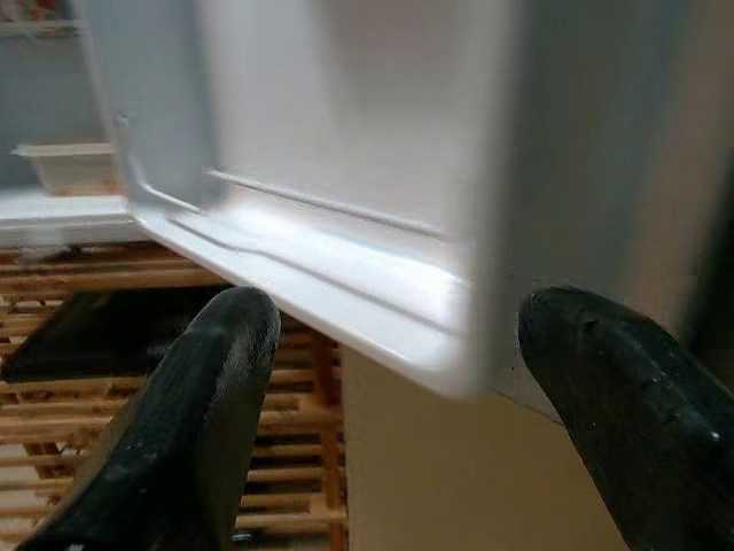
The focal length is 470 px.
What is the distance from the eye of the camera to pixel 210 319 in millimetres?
80

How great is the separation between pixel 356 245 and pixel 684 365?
0.577 ft

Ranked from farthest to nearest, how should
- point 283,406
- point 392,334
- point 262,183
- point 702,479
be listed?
point 283,406 > point 262,183 > point 392,334 > point 702,479

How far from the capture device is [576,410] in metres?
0.08

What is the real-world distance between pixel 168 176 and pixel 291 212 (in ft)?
0.41

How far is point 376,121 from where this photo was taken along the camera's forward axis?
0.649 ft

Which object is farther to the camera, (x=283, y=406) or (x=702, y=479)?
(x=283, y=406)

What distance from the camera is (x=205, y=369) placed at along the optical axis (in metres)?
0.07

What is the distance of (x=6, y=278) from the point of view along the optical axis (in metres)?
0.45

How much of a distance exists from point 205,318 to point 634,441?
71 millimetres

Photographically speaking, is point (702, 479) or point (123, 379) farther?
point (123, 379)

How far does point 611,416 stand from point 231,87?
10.96 inches

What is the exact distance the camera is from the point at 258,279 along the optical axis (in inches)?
8.96

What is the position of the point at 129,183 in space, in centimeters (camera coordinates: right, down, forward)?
(-16.8, -6.3, 32.4)

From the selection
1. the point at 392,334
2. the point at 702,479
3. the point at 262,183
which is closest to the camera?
the point at 702,479

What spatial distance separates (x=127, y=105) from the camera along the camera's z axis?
31.2 centimetres

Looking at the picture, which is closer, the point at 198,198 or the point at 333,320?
the point at 333,320

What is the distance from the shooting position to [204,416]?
61 millimetres

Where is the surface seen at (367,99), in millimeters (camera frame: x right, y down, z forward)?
(0, -74, 198)

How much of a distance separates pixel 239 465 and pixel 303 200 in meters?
0.19

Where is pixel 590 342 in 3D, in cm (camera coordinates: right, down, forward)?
(3.6, 1.1, 7.5)

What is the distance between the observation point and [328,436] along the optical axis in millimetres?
552
